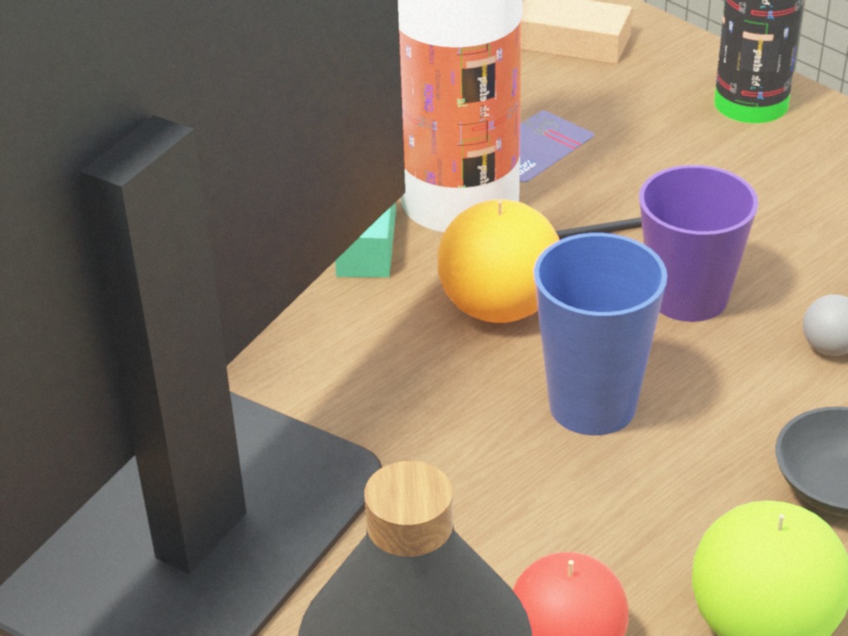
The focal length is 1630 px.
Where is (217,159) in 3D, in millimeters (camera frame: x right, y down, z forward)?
(-109, -84, 863)

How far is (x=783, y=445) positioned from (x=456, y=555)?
0.456m

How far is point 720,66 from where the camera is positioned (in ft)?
4.185

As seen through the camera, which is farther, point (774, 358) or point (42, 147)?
point (774, 358)

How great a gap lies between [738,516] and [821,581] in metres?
0.056

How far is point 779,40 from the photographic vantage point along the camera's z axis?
4.058ft

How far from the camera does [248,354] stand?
108.6 cm

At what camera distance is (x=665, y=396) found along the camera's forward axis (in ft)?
3.431

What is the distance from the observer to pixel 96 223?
78.0 centimetres

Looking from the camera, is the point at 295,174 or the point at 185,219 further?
the point at 295,174

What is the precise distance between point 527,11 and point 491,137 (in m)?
0.270

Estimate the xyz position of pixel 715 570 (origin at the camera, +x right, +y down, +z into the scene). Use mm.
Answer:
(152, 132, 855)

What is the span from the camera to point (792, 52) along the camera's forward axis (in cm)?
125.5

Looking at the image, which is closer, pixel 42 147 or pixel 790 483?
pixel 42 147

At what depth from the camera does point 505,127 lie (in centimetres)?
114.1

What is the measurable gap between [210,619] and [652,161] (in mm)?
534

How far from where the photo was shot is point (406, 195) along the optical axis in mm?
1192
